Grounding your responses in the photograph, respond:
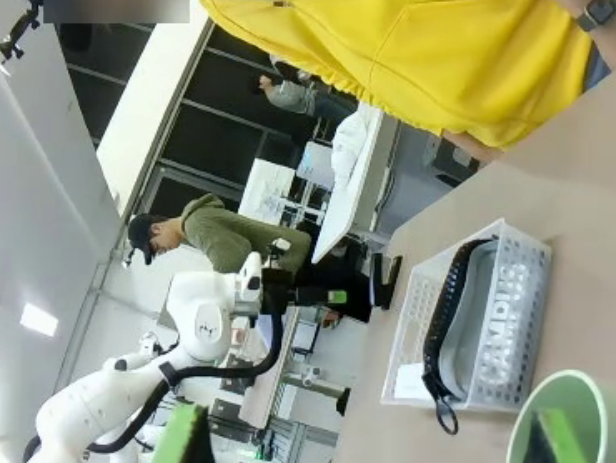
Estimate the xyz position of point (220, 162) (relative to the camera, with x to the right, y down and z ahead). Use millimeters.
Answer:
(-789, -623, 5406)

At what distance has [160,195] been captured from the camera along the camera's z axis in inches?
219.78

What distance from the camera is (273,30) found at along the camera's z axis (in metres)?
0.874

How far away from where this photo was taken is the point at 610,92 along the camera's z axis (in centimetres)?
65.6

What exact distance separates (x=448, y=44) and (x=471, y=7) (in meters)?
0.059

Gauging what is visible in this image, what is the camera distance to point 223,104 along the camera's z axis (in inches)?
204.74

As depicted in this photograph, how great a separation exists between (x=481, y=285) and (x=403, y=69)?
1.050 feet

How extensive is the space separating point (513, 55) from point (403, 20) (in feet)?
0.517

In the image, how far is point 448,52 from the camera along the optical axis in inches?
30.36

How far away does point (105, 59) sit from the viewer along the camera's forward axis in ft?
16.473

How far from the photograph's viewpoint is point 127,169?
5448 mm

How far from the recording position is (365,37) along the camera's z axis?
793 mm

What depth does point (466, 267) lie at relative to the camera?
66.8 centimetres

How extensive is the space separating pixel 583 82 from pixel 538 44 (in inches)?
3.49

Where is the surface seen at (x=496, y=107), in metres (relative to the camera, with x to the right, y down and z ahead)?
(0.261, -0.173, 0.803)

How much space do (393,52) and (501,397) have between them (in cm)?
46.8

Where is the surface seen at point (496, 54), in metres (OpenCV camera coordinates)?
(0.253, -0.240, 0.768)
